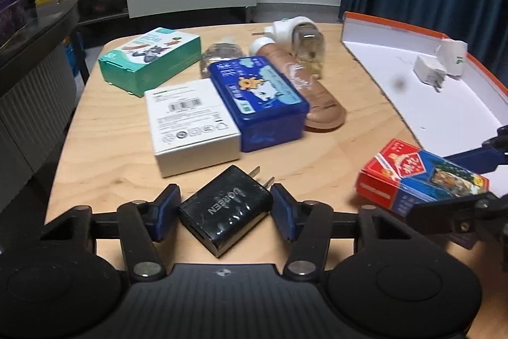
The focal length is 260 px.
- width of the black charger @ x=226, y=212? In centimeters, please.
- I'd put it at 4.6 cm.
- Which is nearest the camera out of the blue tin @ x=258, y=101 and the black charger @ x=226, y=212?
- The black charger, it seems.
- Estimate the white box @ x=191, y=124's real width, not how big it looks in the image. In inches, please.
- My estimate is 2.2 in.
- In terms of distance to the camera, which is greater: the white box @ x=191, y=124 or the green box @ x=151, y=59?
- the green box
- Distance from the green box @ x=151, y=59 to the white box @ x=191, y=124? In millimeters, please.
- That's roughly 104 mm.
